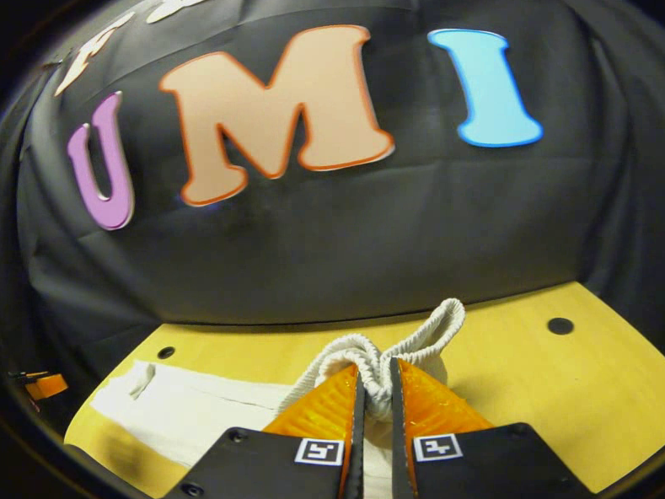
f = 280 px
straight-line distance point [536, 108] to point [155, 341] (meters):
1.053
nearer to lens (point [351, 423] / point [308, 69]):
point [351, 423]
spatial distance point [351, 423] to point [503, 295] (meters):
0.525
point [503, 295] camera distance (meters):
0.473
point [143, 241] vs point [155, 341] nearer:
point [143, 241]
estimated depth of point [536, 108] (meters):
0.318
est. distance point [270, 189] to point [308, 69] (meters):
0.231
